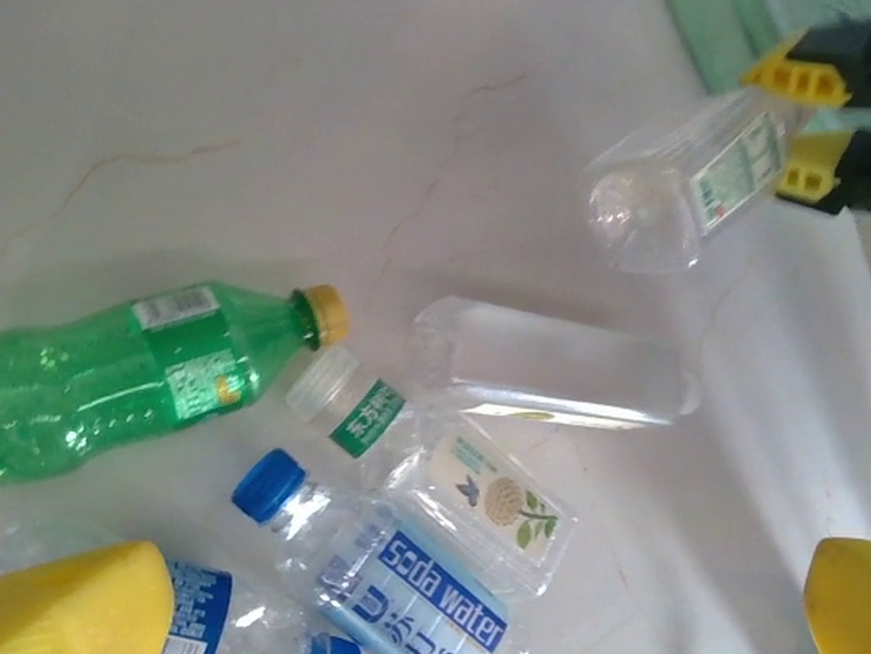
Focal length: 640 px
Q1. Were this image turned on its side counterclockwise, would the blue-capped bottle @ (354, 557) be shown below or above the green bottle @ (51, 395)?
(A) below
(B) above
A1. (B)

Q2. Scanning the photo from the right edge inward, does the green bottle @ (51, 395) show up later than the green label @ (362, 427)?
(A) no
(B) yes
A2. (B)

